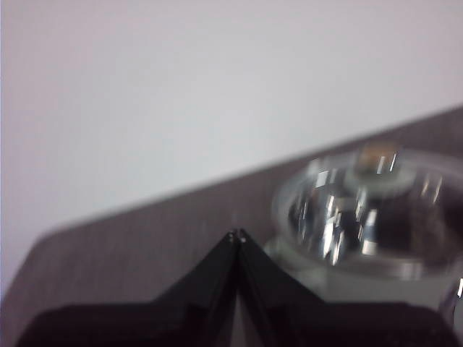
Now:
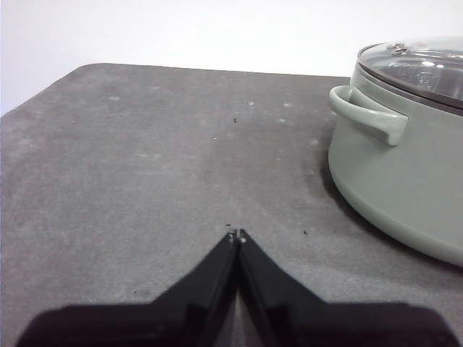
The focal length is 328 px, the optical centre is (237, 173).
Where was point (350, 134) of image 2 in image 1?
hidden
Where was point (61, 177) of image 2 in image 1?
out of view
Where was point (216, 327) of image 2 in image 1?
on the gripper
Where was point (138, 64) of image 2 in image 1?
[90, 219]
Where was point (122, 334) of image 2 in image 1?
on the gripper
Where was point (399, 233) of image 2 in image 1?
out of view
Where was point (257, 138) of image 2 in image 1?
hidden
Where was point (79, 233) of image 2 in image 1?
out of view
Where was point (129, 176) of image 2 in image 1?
out of view
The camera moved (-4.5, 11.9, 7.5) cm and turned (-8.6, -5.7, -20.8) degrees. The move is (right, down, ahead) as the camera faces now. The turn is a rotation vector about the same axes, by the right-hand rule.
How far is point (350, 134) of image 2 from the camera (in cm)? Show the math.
In image 1: hidden, so can't triangulate
Depth ≈ 29.8 cm
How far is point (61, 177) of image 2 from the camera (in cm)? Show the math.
In image 1: out of view, so can't triangulate
Depth ≈ 35.5 cm
